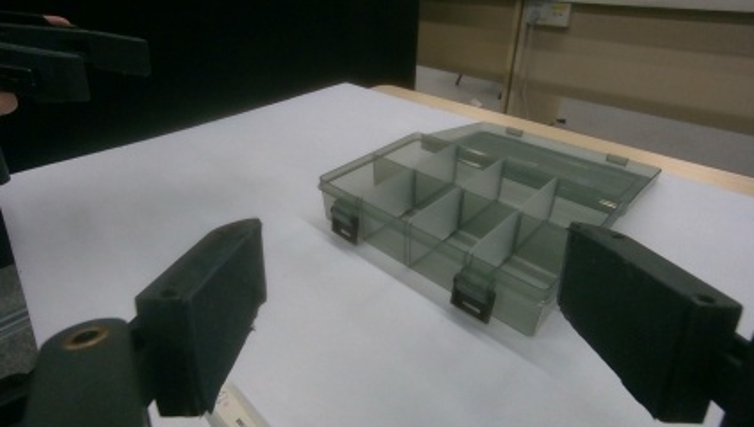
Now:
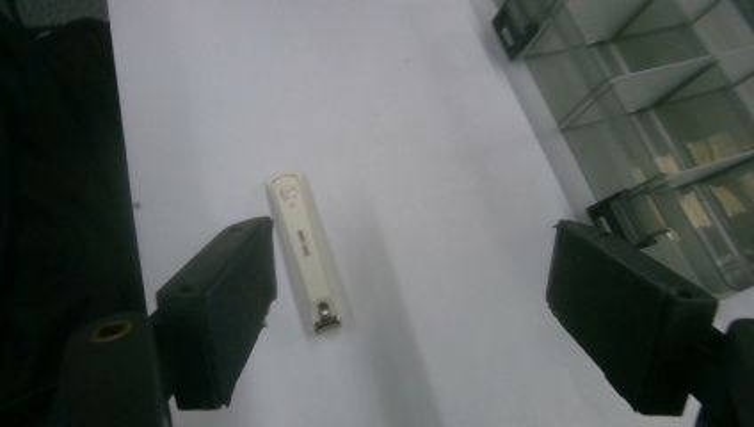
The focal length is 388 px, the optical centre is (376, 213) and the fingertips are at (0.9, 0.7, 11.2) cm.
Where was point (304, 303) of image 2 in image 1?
out of view
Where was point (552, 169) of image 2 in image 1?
[416, 292]
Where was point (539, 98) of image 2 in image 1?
[386, 256]
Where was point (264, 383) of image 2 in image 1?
out of view
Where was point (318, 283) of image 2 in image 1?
out of view
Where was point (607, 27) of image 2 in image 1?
[403, 203]
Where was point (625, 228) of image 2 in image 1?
[475, 298]
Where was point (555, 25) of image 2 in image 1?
[367, 214]
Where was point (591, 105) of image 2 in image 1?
[411, 242]
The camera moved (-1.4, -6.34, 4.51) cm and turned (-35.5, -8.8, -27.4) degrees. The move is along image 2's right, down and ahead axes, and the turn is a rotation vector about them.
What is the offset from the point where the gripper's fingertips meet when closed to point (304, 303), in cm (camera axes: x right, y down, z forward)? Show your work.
In image 1: out of view, so can't triangulate
Depth by eye: about 15.3 cm
Right of the camera = (x - centre x) * depth / focal length = (304 - 376) * 15.3 / 388 = -2.8 cm
Down from the camera = (y - centre y) * depth / focal length = (303 - 213) * 15.3 / 388 = 3.5 cm
Offset = (right, down, depth) - fingertips = (-2.8, 3.5, 15.3) - (0.9, 0.7, 11.2) = (-3.7, 2.8, 4.1) cm
If I closed now, would that point be between the fingertips? no
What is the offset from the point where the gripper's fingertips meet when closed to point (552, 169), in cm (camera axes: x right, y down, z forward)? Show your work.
In image 1: (416, 292)
Lens distortion: small
With the camera's turn undone = (416, 292) rotated by (35.5, 8.8, 27.4) degrees = (498, 76)
Shift in y = 76 - 169 = -93 px
Pixels from centre = 76 - 213 = -137 px
Depth = (focal length * move down - pixels from centre * move ahead) / shift = (388 * (-6.34) - (-137) * 4.51) / (-93) = (-2459.92 - (-617.87)) / (-93) = -1842.05 / (-93) = 19.8 cm
Right of the camera = (x - centre x) * depth / focal length = (552 - 376) * 19.8 / 388 = 9.0 cm
Down from the camera = (y - centre y) * depth / focal length = (169 - 213) * 19.8 / 388 = -2.2 cm
Offset = (right, down, depth) - fingertips = (9.0, -2.2, 19.8) - (0.9, 0.7, 11.2) = (8.1, -2.9, 8.6) cm
If I closed now, would that point be between the fingertips? no
